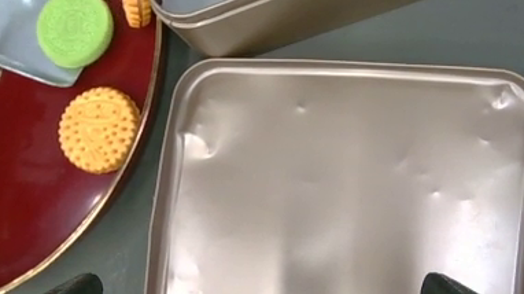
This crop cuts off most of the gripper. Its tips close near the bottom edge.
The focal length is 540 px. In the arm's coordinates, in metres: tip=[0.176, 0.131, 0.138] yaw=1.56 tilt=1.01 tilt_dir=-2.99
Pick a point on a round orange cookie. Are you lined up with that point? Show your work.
Round orange cookie: at (99, 125)
Going straight down, the gripper lands at: (326, 281)
Gap right in the picture ~ -0.123 m
Gap up in the picture ~ 0.084 m
Picture right, in the arm's axes = (cos(yaw), sin(yaw)) = (cos(1.56), sin(1.56)) = (0.011, 1.000)
Picture up, in the arm's axes = (-sin(yaw), cos(yaw)) = (-1.000, 0.011)
Move = gap right * picture right + gap up * picture up = -0.123 * (0.011, 1.000) + 0.084 * (-1.000, 0.011) = (-0.085, -0.122) m
Goal = tip + move = (0.176, 0.131) + (-0.085, -0.122) = (0.091, 0.009) m
Length of the move = sqrt((-0.085)**2 + (-0.122)**2) = 0.149 m
Lined up (within 0.02 m)? 0.149 >= 0.02, so no
